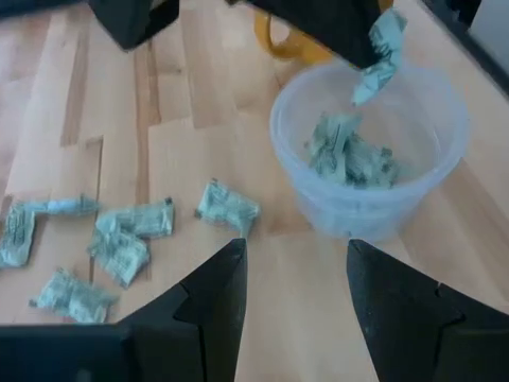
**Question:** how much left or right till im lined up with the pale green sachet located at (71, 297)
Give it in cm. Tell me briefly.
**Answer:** 14.4 cm left.

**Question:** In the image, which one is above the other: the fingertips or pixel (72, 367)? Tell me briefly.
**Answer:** The fingertips appear above pixel (72, 367) in the image.

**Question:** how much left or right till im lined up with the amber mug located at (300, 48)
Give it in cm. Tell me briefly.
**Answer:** 2.1 cm right.

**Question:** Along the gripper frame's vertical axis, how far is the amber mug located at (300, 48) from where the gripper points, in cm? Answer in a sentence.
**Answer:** It's 7.5 cm up.

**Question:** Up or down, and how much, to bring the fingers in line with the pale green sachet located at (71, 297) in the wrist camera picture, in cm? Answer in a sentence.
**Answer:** That's 9.0 cm down, gripper frame.

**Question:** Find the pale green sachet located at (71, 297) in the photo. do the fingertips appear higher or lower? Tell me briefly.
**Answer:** The fingertips are higher in the photo.

